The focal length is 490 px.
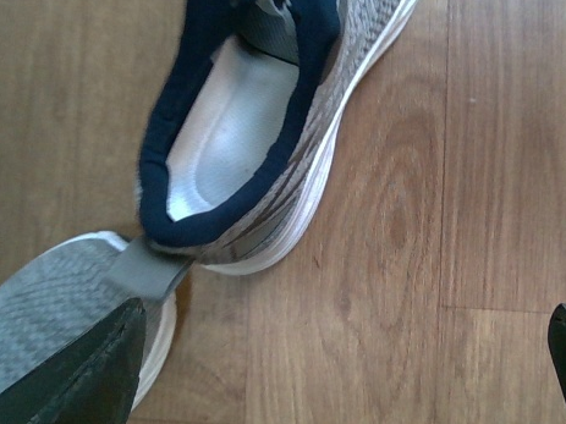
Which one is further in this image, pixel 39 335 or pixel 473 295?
pixel 473 295

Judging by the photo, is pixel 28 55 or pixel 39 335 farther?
pixel 28 55

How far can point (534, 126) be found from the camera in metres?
0.262

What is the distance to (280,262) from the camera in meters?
0.276

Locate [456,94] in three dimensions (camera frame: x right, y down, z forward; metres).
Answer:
(0.097, -0.066, 0.266)

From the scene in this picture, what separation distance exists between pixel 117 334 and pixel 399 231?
20.6 centimetres

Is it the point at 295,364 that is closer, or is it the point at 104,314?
the point at 104,314

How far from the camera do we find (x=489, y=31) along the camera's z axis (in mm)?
265

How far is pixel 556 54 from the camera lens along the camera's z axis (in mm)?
261

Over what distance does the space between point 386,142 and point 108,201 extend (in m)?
0.163

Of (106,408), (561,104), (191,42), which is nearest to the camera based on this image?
(106,408)

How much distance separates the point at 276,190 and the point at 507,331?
0.172 meters

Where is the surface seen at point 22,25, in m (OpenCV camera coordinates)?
(-0.154, -0.111, 0.294)

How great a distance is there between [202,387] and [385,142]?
0.174 metres

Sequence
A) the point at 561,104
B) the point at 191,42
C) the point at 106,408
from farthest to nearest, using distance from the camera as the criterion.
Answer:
the point at 561,104
the point at 191,42
the point at 106,408

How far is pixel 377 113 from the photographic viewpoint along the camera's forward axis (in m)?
0.269

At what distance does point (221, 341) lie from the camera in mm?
280

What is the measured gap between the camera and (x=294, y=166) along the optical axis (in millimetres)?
180

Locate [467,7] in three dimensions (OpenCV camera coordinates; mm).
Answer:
(104, -115, 266)

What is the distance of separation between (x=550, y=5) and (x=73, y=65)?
27.5 centimetres

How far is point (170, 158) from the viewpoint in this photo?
0.181 m

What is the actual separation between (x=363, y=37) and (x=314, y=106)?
0.054m

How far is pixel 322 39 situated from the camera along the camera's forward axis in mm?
170
